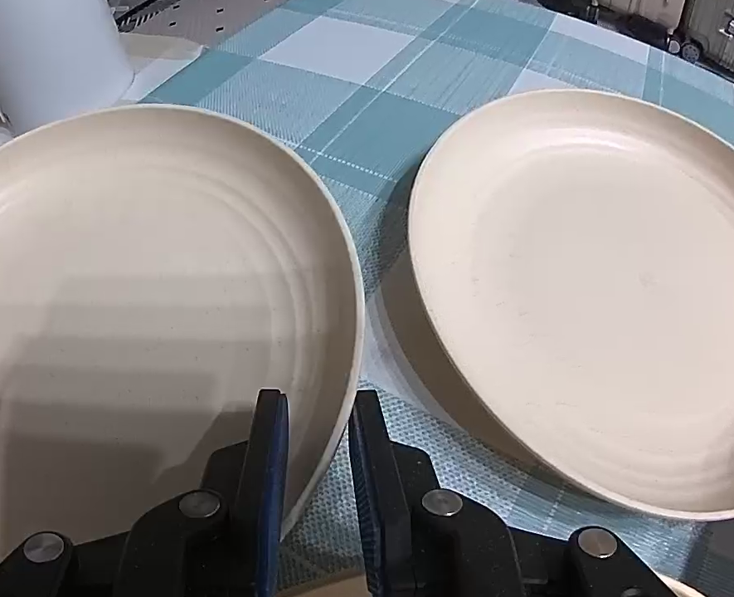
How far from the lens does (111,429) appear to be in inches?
5.55

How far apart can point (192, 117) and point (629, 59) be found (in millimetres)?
314

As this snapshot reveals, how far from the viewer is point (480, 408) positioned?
17.0 centimetres

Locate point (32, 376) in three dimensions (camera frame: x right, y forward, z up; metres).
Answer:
(-0.115, 0.148, -0.029)

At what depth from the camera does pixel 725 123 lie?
27.4 centimetres

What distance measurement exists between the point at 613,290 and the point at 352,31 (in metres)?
0.253

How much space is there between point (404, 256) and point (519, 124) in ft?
0.297

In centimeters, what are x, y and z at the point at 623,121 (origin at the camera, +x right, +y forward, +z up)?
(13.9, 23.6, 9.2)

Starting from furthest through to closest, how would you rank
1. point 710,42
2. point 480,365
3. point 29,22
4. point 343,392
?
point 710,42, point 29,22, point 480,365, point 343,392

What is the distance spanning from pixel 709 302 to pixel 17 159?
30.9 cm

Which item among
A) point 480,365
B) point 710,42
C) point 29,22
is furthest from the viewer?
point 710,42

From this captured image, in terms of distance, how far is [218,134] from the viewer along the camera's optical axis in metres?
0.182

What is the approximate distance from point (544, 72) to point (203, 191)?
0.770 ft

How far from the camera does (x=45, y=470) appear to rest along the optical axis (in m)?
0.130

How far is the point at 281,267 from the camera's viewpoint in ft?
0.553

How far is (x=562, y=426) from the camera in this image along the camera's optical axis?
0.162 m

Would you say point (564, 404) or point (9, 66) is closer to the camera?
point (564, 404)

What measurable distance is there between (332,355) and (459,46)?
26.0 cm

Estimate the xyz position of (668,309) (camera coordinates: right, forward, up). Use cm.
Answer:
(12.9, 18.9, -0.6)

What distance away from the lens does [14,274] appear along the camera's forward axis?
166mm

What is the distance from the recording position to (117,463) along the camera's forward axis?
0.134 meters

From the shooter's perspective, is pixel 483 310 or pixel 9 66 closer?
pixel 483 310
